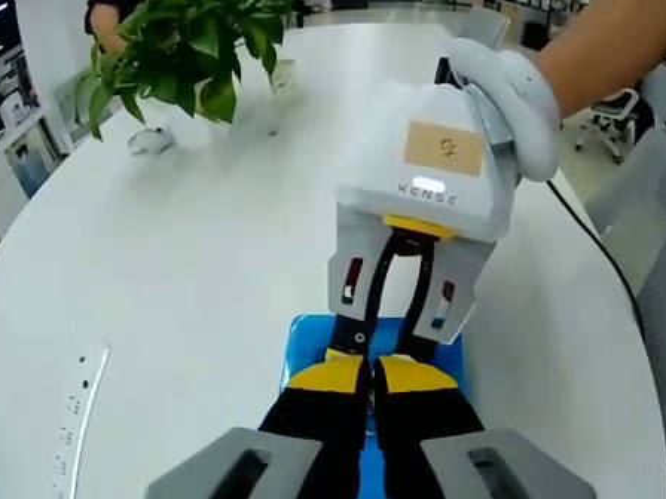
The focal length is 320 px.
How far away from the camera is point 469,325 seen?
0.260 m

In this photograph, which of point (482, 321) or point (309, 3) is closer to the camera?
point (482, 321)

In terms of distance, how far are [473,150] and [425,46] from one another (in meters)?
1.068

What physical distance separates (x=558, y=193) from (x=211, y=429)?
1.619 ft

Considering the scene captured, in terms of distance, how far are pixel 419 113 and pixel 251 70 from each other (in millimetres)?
929

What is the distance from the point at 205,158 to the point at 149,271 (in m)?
0.244

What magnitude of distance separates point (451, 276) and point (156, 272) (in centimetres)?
33.6

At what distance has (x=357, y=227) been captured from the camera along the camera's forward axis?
0.166 meters

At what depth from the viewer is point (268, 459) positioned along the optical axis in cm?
5.7

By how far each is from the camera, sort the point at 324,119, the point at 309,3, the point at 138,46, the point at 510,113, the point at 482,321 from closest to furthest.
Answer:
the point at 510,113 < the point at 482,321 < the point at 138,46 < the point at 324,119 < the point at 309,3

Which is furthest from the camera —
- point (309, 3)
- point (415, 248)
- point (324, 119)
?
point (309, 3)

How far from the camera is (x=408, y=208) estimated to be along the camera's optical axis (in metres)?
0.102

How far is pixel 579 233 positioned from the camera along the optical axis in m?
0.303

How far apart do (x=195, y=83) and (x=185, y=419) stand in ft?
1.452

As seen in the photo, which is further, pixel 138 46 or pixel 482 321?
pixel 138 46

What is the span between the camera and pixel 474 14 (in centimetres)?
85.8

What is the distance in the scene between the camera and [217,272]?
0.334 m

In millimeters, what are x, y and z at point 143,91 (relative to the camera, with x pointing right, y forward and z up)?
(-283, 349, 215)

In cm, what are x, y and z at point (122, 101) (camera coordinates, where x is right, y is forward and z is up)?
(-36.3, 39.5, 23.0)

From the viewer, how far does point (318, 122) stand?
0.537 meters

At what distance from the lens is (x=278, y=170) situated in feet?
1.474

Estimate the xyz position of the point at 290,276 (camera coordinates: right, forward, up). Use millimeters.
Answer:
(-44, 322, -29)

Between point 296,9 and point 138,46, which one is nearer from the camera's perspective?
point 138,46
